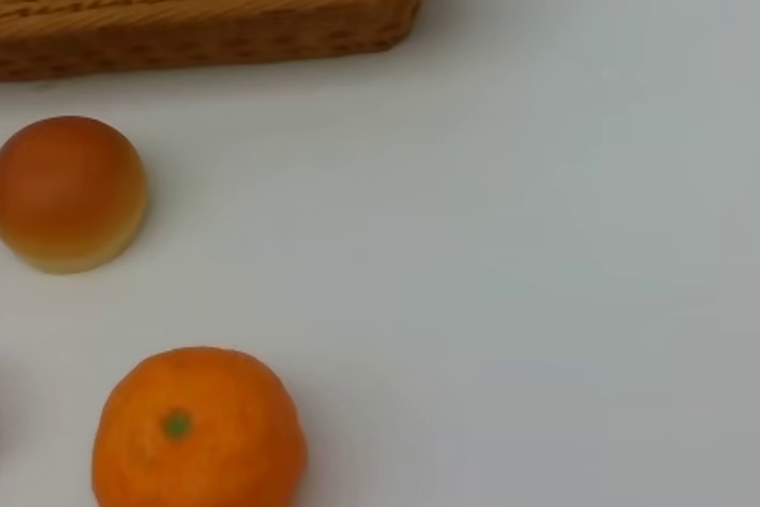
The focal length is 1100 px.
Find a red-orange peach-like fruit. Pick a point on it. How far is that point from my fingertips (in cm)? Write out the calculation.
Where the fingertips would meet: at (408, 408), depth ≈ 12.0 cm
Red-orange peach-like fruit: at (65, 195), depth ≈ 44.9 cm
Ahead = object depth − fingertip depth = 44.9 − 12.0 = 32.9 cm
Right of the fingertips ≈ -12.6 cm
Down from the fingertips ≈ -0.2 cm
Straight-line distance = √(ahead² + right² + down²) = √(32.9² + (-12.6)² + (-0.2)²) = 35.2 cm
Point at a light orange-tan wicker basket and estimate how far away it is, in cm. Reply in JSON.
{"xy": [149, 33], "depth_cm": 51.9}
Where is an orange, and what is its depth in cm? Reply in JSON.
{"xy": [199, 456], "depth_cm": 35.5}
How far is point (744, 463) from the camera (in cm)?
38.6
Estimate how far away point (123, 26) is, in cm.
49.8
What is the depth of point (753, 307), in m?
0.427
